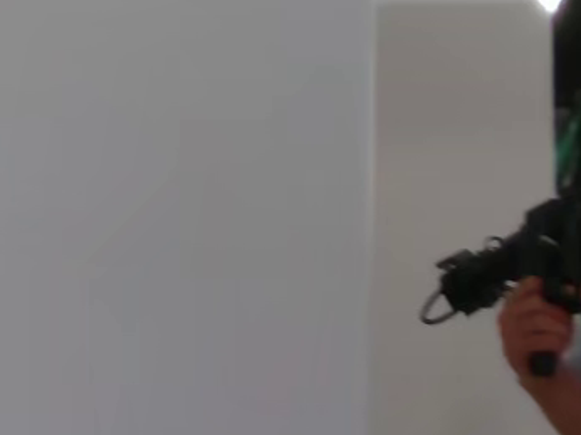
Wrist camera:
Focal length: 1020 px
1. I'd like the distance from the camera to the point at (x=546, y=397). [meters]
1.060
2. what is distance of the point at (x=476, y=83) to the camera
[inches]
79.7
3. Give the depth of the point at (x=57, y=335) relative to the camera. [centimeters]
83.8
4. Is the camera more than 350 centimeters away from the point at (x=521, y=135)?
nope
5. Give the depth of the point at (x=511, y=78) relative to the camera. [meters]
2.029
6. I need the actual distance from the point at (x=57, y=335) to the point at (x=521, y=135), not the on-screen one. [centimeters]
134.4
